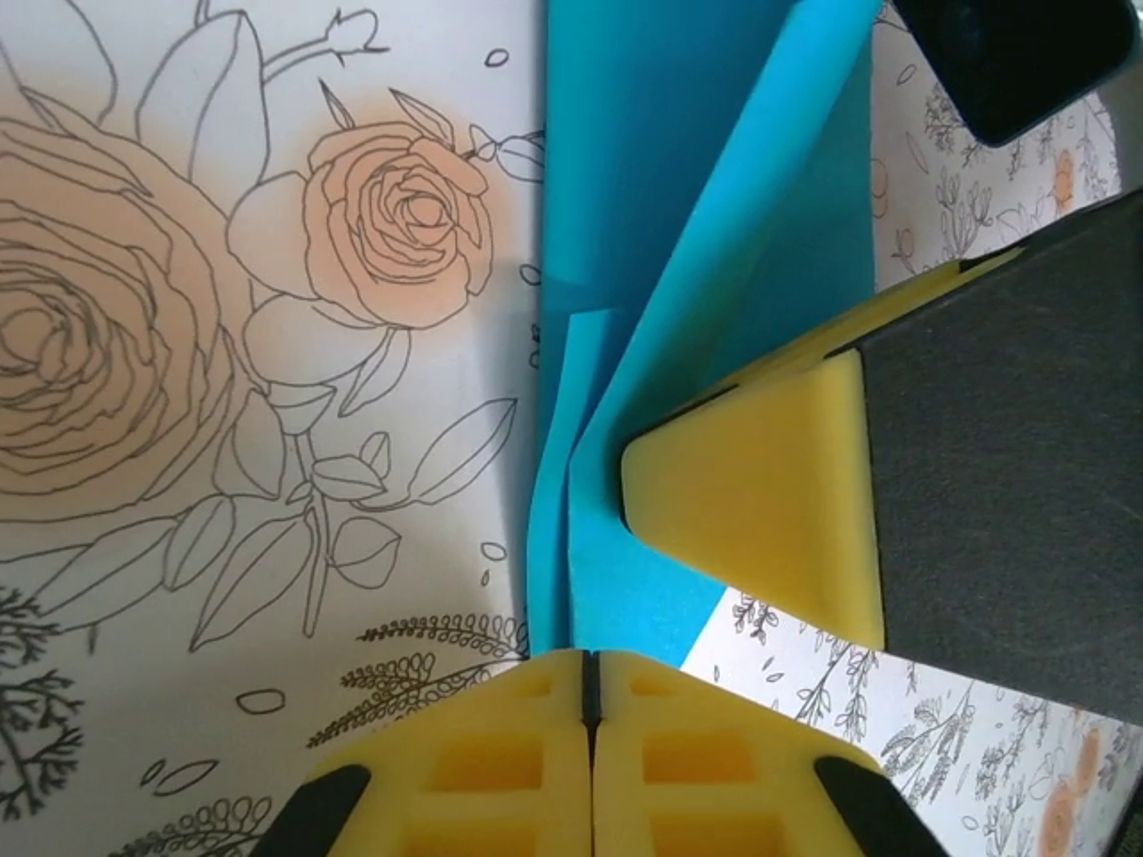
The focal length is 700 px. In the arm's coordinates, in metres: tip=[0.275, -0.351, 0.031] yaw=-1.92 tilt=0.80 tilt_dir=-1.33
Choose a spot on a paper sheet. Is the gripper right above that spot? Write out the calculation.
Paper sheet: pixel (1009, 772)
Where the gripper would land: (531, 657)
Error right in the image ≈ 0.201 m
Error up in the image ≈ -0.093 m
Image right, in the arm's axes = (cos(yaw), sin(yaw)) = (cos(-1.92), sin(-1.92)) = (-0.342, -0.940)
Image up, in the arm's axes = (-sin(yaw), cos(yaw)) = (0.940, -0.342)
Move = error right × image right + error up × image up = 0.201 × (-0.342, -0.940) + (-0.093) × (0.940, -0.342) = (-0.156, -0.157) m
New position = tip + move = (0.275, -0.351) + (-0.156, -0.157) = (0.119, -0.508) m
Distance to move = √((-0.156)² + (-0.157)²) = 0.221 m
Lined up (within 0.02 m)? 0.221 ≥ 0.02, so no
